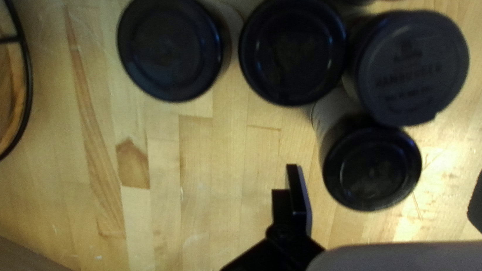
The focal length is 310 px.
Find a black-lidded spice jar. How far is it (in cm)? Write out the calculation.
Location: (404, 77)
Edges: (405, 11), (406, 125)
Size in the image = sqrt((406 - 405)^2 + (125 - 11)^2) = 114 px
Actual size: about 4.3 cm
Distance from the camera = focal length * actual size / size in the image = 310 * 4.3 / 114 = 11.7 cm
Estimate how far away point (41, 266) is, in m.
0.318
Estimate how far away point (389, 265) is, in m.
0.075
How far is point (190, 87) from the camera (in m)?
0.131
